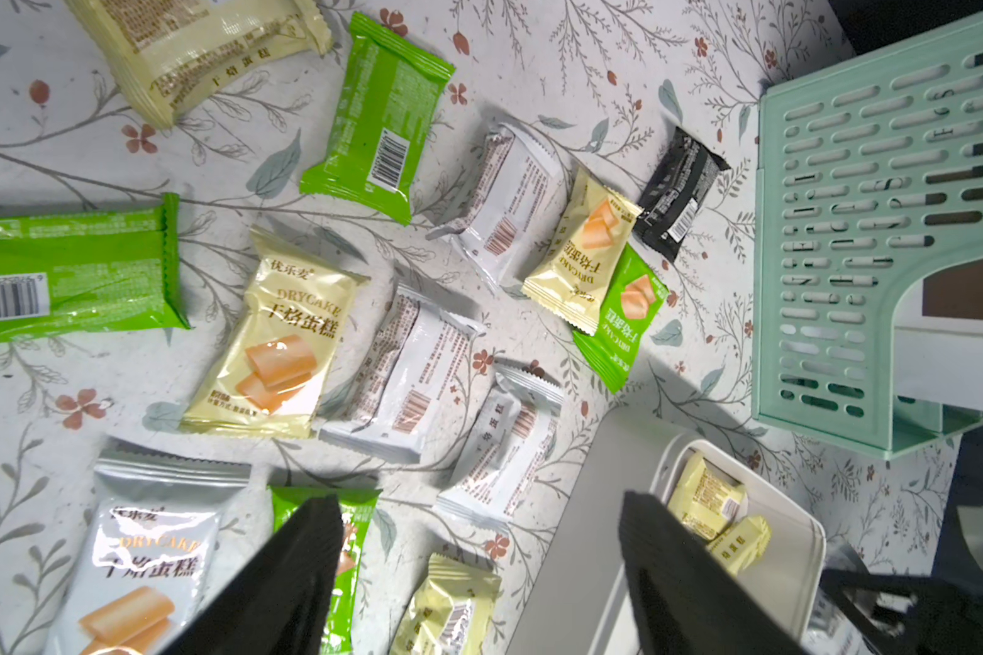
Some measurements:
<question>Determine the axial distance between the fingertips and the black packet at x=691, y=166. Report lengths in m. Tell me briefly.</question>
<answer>Something like 0.228 metres.</answer>
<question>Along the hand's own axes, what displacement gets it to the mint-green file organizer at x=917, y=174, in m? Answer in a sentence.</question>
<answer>It's 0.284 metres right, 0.021 metres up and 0.207 metres forward.</answer>
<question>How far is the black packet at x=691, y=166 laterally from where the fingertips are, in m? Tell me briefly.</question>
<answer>For the black packet at x=691, y=166: 0.149 metres right.</answer>
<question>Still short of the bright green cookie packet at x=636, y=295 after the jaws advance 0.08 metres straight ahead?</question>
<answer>Yes</answer>
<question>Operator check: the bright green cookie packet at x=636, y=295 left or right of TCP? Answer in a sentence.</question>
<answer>I'm going with right.</answer>
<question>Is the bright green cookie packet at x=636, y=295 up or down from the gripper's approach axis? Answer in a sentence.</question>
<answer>In gripper coordinates, the vertical direction toward the bright green cookie packet at x=636, y=295 is down.</answer>
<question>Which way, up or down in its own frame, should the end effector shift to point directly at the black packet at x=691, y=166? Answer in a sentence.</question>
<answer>For pointing at the black packet at x=691, y=166, the required vertical shift in the gripper frame is up.</answer>
